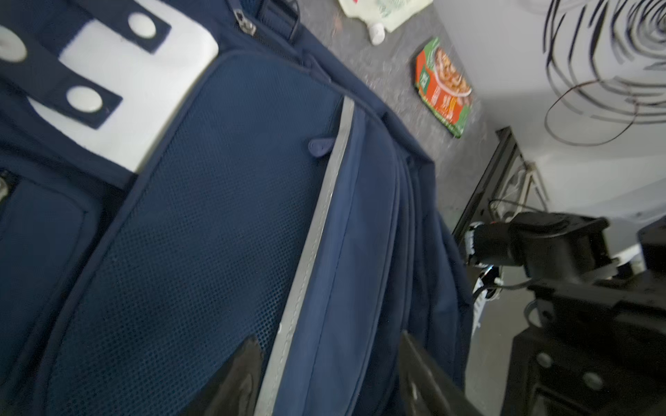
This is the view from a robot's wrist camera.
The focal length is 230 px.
Query: If you stretched a string from the spot at [292, 344] straight to the spot at [587, 398], how long would it be (cm)?
Result: 16.0 cm.
Query: Which is further into the scene, the spot at [382, 188] or the spot at [292, 344]?
Result: The spot at [382, 188].
Query: Tell me how far into the scene the spot at [352, 367] sits, measured from the camera. Answer in cm.
Result: 14.1 cm.
